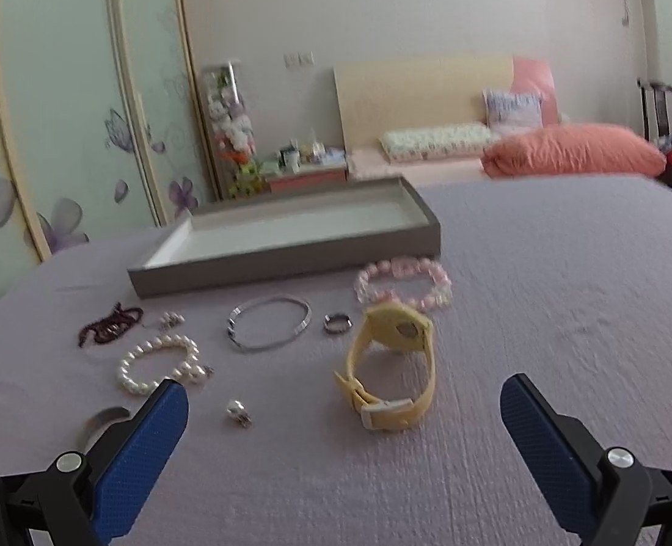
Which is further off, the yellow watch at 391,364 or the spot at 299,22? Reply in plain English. Farther: the spot at 299,22
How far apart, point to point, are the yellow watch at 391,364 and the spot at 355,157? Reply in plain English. Roughly 2026 mm in a straight line.
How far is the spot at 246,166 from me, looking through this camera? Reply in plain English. Its depth is about 2203 mm.
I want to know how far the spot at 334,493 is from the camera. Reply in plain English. Depth: 163 mm.
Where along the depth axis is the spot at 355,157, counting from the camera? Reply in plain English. Maybe 2128 mm.
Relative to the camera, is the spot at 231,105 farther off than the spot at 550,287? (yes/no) yes
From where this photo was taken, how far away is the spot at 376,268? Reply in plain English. About 341 mm from the camera.
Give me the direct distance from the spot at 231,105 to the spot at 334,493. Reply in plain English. They're about 2242 mm apart.
